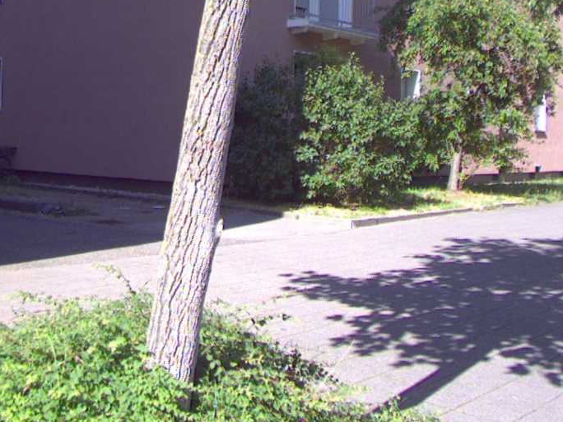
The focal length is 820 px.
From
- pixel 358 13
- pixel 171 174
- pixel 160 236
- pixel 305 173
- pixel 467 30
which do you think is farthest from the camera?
pixel 358 13

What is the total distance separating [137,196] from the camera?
54.1 feet

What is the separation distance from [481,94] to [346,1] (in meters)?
3.62

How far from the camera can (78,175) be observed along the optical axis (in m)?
18.6

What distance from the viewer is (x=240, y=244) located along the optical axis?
10.8m

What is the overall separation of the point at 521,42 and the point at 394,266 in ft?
32.1

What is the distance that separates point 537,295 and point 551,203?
11.7 meters

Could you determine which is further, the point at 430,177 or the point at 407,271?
the point at 430,177

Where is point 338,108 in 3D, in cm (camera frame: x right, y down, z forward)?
(96, -177, 1510)

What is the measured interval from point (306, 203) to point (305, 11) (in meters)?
5.75

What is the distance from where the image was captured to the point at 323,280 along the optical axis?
345 inches

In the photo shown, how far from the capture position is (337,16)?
61.1ft

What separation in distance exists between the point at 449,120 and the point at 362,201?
5.08 metres

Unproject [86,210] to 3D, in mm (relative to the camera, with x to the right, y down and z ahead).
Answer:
(-3266, 15, 13582)

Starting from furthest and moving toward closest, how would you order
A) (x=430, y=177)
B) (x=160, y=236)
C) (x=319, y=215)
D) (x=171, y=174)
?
(x=430, y=177) → (x=171, y=174) → (x=319, y=215) → (x=160, y=236)

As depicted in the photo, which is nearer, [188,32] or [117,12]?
[188,32]

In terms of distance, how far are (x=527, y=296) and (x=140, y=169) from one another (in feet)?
33.5

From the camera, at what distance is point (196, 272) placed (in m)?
8.52

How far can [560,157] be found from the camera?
32.7 metres

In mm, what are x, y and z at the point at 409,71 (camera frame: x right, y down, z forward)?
(3297, -3626, 23358)

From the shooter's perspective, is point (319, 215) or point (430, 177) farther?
point (430, 177)

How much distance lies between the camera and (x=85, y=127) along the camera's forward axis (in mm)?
18160

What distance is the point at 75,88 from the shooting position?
18.3m
